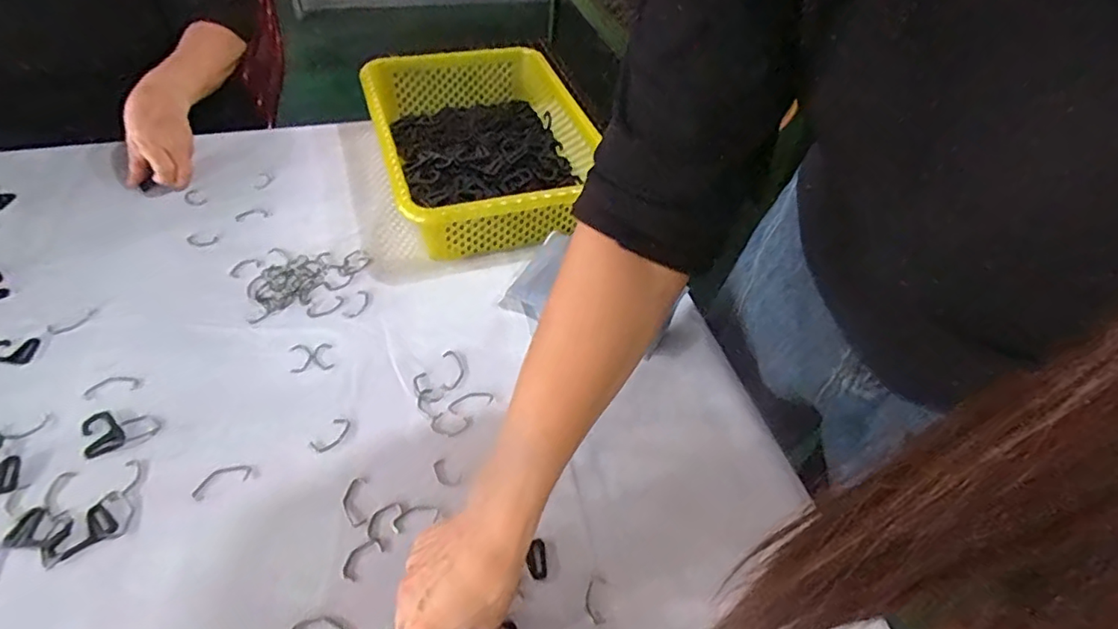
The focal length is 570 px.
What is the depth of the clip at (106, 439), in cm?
48.3
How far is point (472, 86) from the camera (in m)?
0.699
